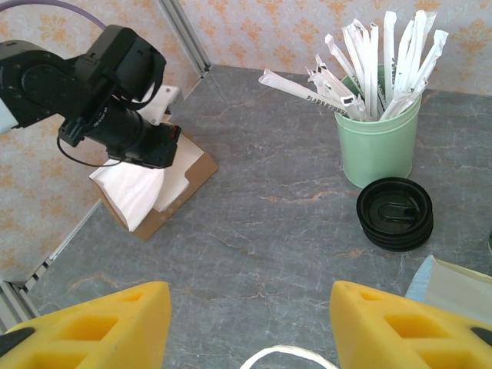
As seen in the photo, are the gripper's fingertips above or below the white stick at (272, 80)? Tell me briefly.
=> In the photo, the gripper's fingertips are below the white stick at (272, 80).
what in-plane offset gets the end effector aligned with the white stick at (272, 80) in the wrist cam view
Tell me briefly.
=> 2.2 centimeters to the right and 3.4 centimeters up.
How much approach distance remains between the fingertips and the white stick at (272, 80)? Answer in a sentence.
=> The white stick at (272, 80) is 23.7 centimeters ahead.
